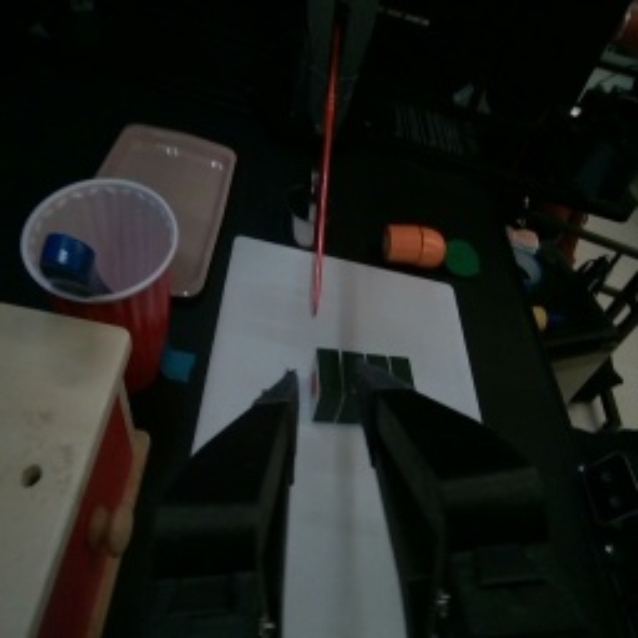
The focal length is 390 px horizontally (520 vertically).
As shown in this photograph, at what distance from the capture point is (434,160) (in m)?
0.647

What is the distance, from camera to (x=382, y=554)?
1.002ft

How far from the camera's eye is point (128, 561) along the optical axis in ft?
0.872

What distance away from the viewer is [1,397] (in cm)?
20.9

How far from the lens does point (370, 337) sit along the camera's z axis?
0.423 m
